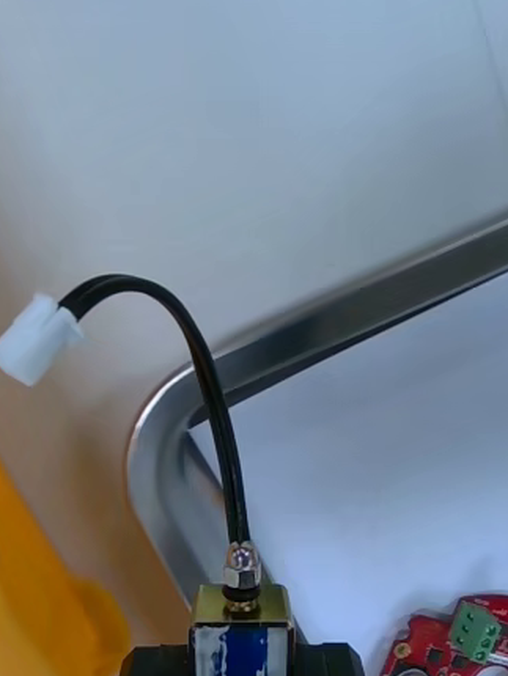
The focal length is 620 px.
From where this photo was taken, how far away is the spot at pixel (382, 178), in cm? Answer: 19.6 centimetres.
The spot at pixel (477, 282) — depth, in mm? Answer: 180 millimetres, roughly.
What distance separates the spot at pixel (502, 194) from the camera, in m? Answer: Somewhere near 0.200 metres.
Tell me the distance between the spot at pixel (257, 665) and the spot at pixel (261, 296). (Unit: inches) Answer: They're about 5.0 inches apart.
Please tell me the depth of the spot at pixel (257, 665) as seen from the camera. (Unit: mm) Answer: The camera is 91 millimetres from the spot at pixel (257, 665).
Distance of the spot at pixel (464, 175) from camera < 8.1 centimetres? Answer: No
